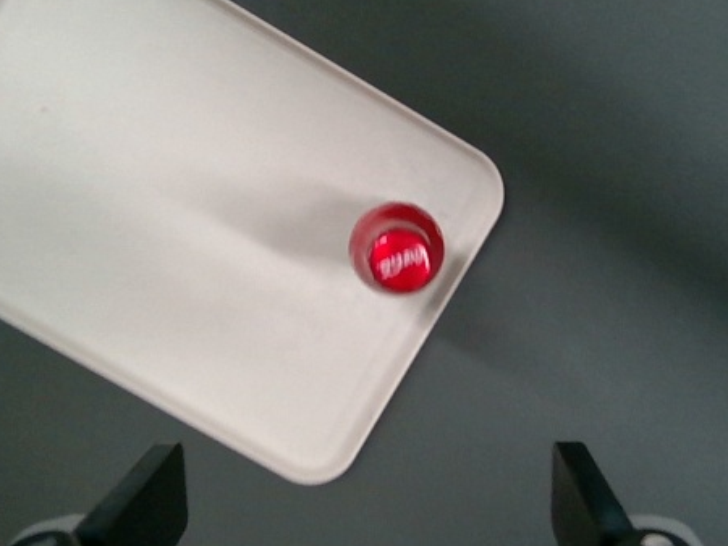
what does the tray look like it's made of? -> smooth plastic, by the look
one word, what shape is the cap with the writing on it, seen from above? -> round
At what distance from the camera does the point at <130, 115> appear (cm)? -> 43.5
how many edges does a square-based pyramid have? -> 8 edges
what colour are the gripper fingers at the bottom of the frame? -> The gripper fingers are black.
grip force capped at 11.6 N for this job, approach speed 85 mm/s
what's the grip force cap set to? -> 11.6 N
How far does the camera sit from the tray @ <118, 176> (cm)? -> 43.9
